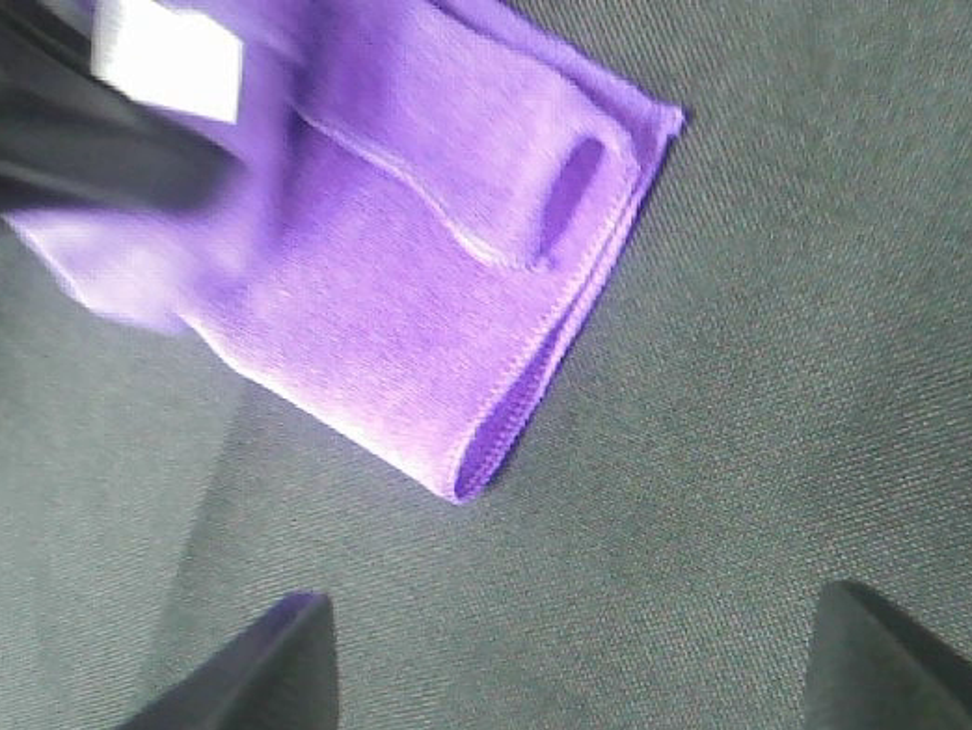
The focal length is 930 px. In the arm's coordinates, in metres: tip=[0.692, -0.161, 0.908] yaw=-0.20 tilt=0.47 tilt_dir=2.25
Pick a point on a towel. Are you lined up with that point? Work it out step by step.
Towel: at (399, 269)
Where the gripper would land: (760, 482)
Gap right in the picture ≈ -0.117 m
Gap up in the picture ≈ 0.065 m
Picture right, in the arm's axes = (cos(yaw), sin(yaw)) = (cos(-0.20), sin(-0.20)) = (0.980, -0.199)
Picture up, in the arm's axes = (-sin(yaw), cos(yaw)) = (0.199, 0.980)
Move = gap right · picture right + gap up · picture up = -0.117 · (0.980, -0.199) + 0.065 · (0.199, 0.980) = (-0.102, 0.087) m
New position = tip + move = (0.692, -0.161) + (-0.102, 0.087) = (0.590, -0.074) m
Distance to move = √((-0.102)² + 0.087²) = 0.134 m
Lined up (within 0.02 m)? 0.134 ≥ 0.02, so no
